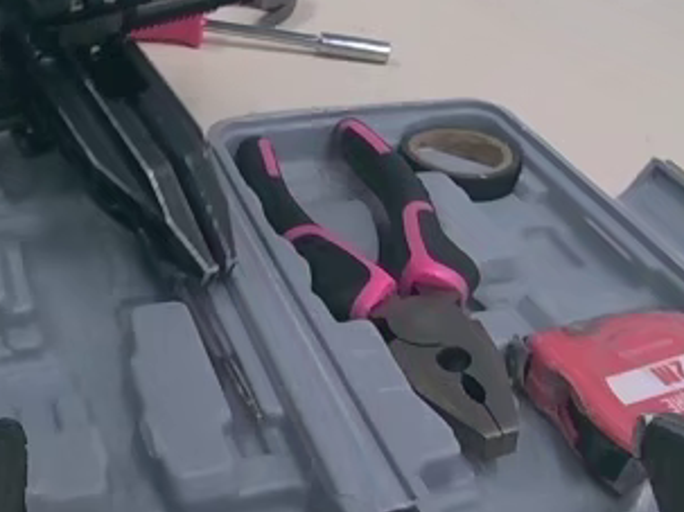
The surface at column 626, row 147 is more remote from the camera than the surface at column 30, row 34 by 5.6 inches.
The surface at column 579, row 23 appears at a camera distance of 19.6 inches.
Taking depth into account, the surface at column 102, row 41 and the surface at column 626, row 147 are 8.8 inches apart.
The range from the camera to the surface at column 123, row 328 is 9.1 inches.
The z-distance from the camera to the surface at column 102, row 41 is 9.9 inches.
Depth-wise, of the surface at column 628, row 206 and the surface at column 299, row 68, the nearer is the surface at column 628, row 206.
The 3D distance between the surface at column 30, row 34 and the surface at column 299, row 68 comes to 7.4 inches.
